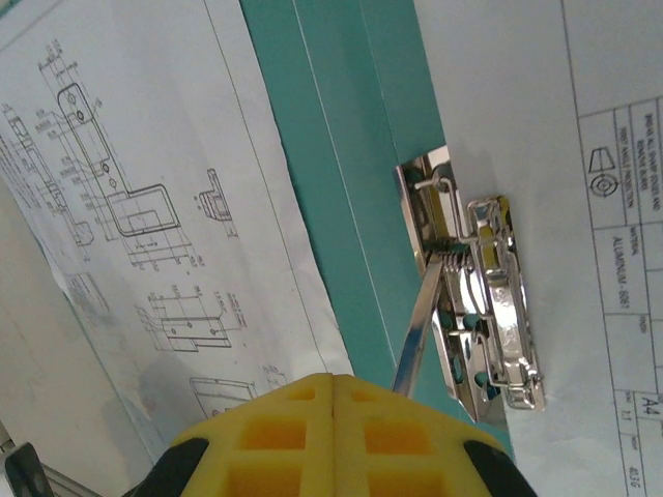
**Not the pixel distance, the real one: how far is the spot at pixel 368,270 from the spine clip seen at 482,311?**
39 millimeters.

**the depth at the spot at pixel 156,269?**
203 millimeters.

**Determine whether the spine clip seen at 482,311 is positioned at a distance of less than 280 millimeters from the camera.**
Yes.

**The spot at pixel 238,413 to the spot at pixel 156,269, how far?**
150 millimeters.

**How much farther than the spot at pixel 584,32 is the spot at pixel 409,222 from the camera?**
36 millimeters.

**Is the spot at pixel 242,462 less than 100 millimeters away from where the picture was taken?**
Yes.

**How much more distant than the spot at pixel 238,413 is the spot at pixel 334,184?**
62 millimeters.

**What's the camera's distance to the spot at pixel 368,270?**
140 millimeters.

